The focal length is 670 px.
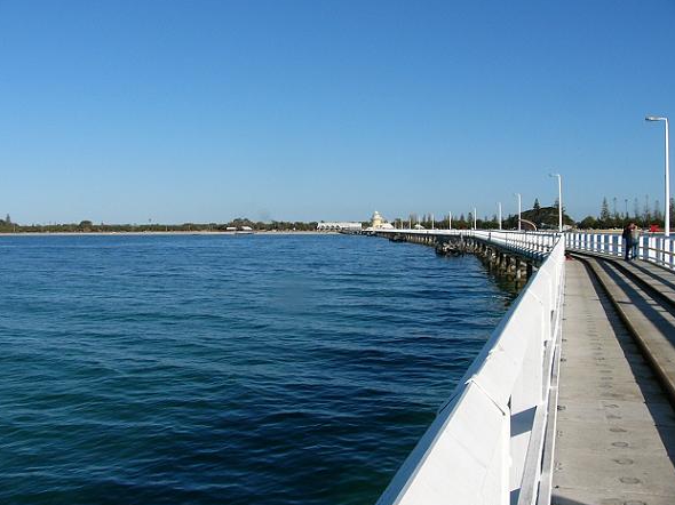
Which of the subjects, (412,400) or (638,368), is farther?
(412,400)

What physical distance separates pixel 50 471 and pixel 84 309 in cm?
2084

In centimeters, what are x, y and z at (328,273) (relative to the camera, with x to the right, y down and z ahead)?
(-66, 163, 5113)

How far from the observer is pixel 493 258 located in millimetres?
59265

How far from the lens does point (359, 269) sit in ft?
186

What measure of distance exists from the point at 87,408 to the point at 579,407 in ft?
34.1

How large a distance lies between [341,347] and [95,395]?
7.21 m

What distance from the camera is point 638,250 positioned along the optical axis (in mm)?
31139

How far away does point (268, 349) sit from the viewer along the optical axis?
19.1m

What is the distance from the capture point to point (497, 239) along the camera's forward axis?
5739 cm

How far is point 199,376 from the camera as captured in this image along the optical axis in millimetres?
15769

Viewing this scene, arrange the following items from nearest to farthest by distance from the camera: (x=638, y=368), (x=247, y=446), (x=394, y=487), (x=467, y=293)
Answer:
(x=394, y=487) → (x=638, y=368) → (x=247, y=446) → (x=467, y=293)

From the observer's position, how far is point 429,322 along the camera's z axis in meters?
24.5

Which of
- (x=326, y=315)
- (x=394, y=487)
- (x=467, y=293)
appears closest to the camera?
(x=394, y=487)

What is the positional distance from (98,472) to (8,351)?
11.7 meters

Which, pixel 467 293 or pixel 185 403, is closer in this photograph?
pixel 185 403

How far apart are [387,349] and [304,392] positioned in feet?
17.6

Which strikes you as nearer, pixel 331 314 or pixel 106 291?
pixel 331 314

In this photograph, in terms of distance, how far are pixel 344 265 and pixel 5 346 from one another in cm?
4373

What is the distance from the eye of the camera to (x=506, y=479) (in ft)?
7.59

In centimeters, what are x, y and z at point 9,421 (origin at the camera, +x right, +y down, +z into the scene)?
(-628, 323, 1279)

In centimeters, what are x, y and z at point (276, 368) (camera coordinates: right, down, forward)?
(-151, 286, 1641)

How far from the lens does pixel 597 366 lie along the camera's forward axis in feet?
26.1
